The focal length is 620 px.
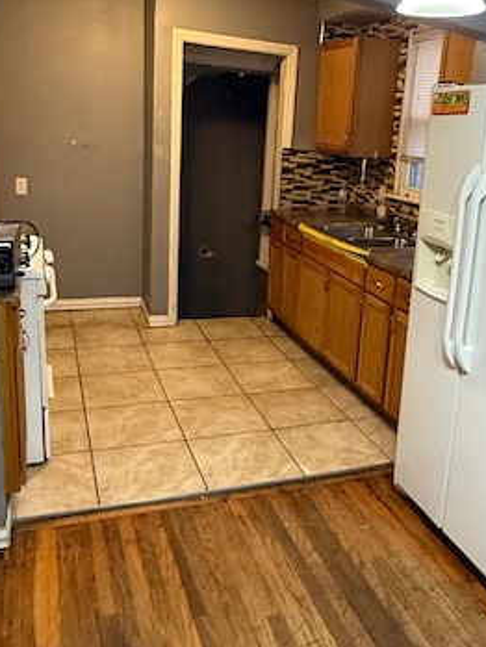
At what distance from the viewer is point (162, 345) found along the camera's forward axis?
4.51 metres

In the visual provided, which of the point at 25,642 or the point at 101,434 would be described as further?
the point at 101,434

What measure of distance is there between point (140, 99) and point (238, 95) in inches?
33.7

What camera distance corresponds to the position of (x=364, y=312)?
3592mm

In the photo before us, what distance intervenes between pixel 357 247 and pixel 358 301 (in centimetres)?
36

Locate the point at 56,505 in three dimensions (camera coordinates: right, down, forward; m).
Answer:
(-0.77, 0.74, 2.68)

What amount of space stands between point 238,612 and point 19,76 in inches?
157

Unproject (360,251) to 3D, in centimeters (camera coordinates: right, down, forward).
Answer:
(71, -45, 365)

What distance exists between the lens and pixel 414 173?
4226mm

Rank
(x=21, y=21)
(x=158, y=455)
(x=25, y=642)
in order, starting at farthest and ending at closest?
(x=21, y=21)
(x=158, y=455)
(x=25, y=642)

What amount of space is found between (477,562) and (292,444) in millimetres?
1135

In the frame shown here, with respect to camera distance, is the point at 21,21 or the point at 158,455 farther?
the point at 21,21

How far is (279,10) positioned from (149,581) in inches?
160

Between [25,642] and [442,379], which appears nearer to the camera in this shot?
[25,642]

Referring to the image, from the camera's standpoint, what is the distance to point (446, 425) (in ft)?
7.98

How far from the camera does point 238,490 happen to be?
284 cm

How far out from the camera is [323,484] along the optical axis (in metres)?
2.93

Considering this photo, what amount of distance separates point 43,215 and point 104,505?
2870 millimetres

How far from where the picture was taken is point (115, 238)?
16.6ft

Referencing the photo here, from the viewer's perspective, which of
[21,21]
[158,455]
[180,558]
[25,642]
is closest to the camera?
[25,642]

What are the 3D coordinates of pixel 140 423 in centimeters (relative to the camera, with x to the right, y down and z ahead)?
(-54, 51, 338)

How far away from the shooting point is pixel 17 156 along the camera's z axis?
4.67 metres

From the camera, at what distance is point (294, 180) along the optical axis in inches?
198
